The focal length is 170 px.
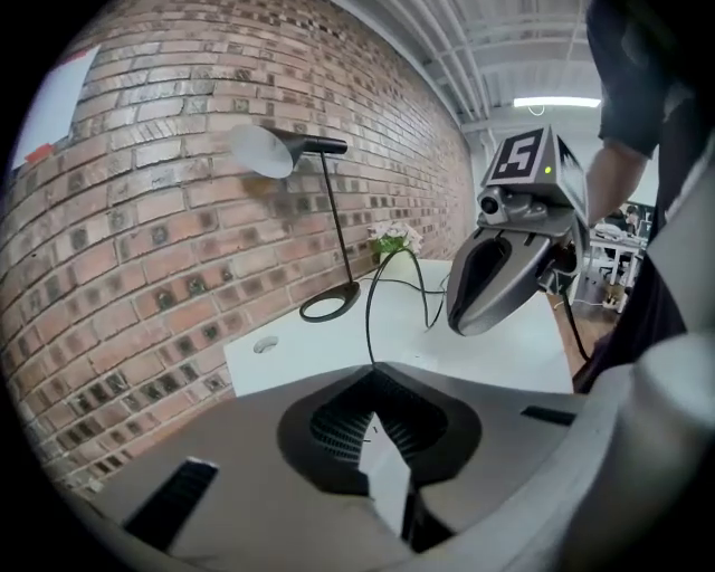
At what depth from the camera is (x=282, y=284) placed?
42.4 cm

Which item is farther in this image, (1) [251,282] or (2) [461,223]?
(2) [461,223]

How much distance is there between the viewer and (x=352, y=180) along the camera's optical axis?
564 millimetres

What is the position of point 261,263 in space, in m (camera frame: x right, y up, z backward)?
(-0.274, 0.041, -0.376)

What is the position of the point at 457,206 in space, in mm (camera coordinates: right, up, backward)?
(991, 854, -1746)

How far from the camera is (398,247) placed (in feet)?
2.05

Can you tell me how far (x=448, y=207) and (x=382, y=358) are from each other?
1.62m

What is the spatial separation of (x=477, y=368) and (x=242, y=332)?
0.49m

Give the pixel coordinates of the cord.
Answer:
(368,308)

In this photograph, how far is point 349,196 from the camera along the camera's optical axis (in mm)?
564

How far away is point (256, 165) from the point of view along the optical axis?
288 mm

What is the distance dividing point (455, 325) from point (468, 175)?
3.23 meters

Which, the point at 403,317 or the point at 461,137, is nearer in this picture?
the point at 403,317

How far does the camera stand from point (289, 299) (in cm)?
44.6

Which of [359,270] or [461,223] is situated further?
[461,223]

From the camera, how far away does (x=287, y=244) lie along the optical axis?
423mm

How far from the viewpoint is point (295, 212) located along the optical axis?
42.6cm

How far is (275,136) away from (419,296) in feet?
1.53
